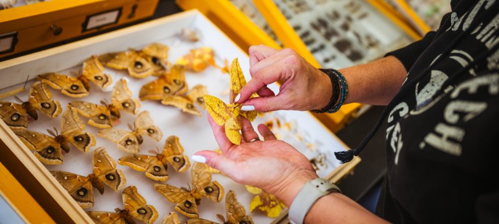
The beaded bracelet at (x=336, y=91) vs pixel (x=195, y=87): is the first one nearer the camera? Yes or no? yes
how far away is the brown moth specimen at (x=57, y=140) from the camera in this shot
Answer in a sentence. The depth of the brown moth specimen at (x=57, y=140) is 741 mm.
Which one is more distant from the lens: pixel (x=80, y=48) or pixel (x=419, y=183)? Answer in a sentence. In terms of distance to the camera, between pixel (x=80, y=48) and pixel (x=419, y=183) the larger belongs to pixel (x=80, y=48).
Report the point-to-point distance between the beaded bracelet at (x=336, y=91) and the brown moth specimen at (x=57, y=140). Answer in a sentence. distance from the beaded bracelet at (x=336, y=91) to the brown moth specimen at (x=57, y=140) is roughly 384 mm
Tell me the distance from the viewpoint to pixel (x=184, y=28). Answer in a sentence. Pixel (x=184, y=28) lies at roughly 996 mm from the camera.
